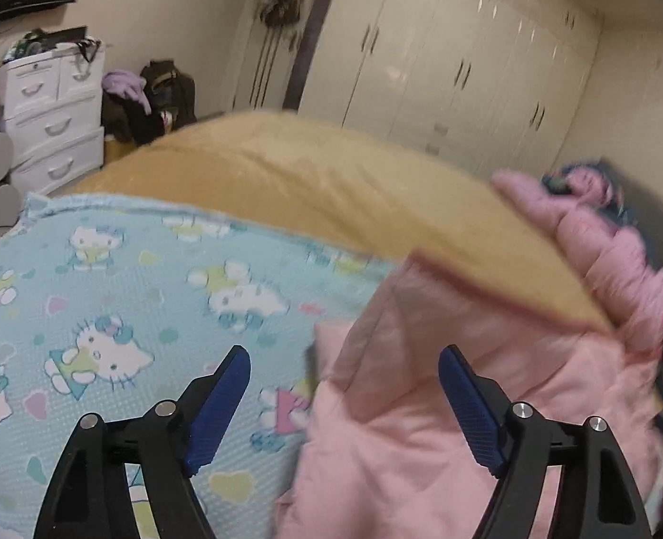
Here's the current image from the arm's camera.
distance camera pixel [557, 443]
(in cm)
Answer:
5.2 cm.
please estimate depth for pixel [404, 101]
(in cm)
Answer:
193.1 cm.
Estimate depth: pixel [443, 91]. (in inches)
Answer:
72.0 in.
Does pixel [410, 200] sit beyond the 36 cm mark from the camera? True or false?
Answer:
True.
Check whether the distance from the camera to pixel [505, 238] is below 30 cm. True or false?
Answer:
False.
